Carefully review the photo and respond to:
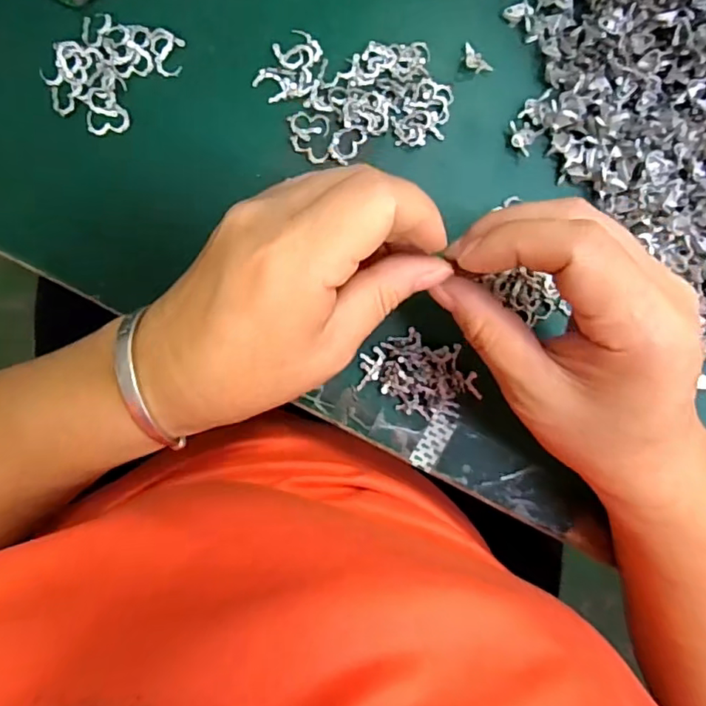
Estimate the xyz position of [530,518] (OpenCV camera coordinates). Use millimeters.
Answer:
(87, 80, 292)

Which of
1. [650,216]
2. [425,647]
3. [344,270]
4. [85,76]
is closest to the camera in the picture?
[344,270]

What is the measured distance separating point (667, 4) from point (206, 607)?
30.0cm

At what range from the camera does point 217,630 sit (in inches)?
6.79

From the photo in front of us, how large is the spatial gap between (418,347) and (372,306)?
81 mm

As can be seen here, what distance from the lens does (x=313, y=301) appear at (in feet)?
0.544

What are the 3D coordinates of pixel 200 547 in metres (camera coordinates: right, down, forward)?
(-0.054, 0.066, 0.198)

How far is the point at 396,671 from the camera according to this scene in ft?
0.647

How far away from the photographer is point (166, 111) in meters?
0.246

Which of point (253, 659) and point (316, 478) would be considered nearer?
point (253, 659)

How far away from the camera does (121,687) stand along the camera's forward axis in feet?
0.493

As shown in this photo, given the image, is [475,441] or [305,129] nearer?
[305,129]

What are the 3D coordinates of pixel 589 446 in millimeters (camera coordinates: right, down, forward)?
(80, 30, 198)

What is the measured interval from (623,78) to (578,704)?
10.15 inches

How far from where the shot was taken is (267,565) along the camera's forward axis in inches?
7.81

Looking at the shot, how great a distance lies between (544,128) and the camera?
263 mm

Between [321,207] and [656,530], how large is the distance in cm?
17.2

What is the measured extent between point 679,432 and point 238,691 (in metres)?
0.162

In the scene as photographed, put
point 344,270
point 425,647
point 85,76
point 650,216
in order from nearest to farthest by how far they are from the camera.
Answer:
point 344,270 → point 425,647 → point 85,76 → point 650,216

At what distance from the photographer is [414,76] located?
25.2 cm

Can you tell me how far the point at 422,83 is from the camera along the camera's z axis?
0.253 meters

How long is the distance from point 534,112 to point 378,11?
0.299 feet

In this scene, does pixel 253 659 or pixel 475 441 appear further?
pixel 475 441
